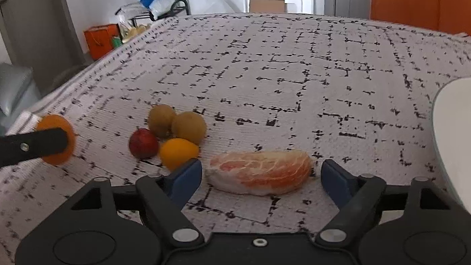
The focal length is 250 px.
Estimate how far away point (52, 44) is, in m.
1.824
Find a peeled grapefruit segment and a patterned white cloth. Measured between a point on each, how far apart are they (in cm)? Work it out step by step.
Peeled grapefruit segment: pixel (260, 172), depth: about 14.3 cm
Patterned white cloth: pixel (287, 69), depth: about 26.5 cm
Offset across the image: about 8.1 cm
Depth offset = 26.5 - 14.3 = 12.2 cm
Straight-line distance = sqrt(offset across the image^2 + depth offset^2) = sqrt(8.1^2 + 12.2^2) = 14.6 cm
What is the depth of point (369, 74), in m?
0.247
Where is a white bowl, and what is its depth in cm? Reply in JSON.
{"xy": [465, 123], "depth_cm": 15.8}
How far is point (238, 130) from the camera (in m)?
0.201
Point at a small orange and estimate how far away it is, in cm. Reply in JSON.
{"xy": [178, 152], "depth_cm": 16.5}
